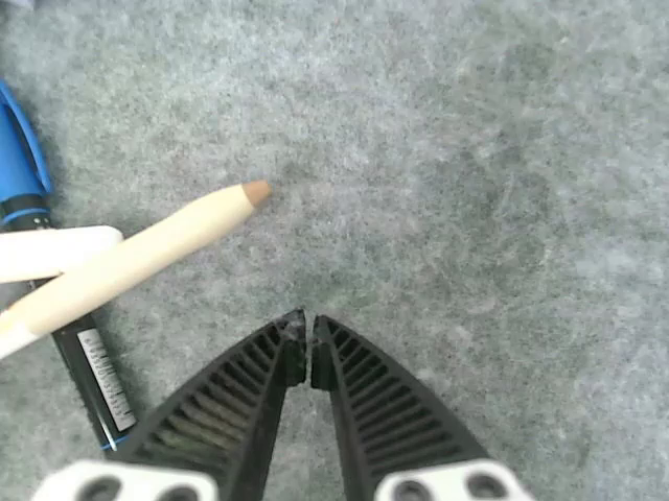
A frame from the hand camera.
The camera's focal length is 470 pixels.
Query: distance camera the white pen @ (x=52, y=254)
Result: 12 centimeters.
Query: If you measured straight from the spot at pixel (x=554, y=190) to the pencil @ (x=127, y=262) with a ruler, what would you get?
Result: 12 centimeters.
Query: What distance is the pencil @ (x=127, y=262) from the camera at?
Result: 11 centimeters.
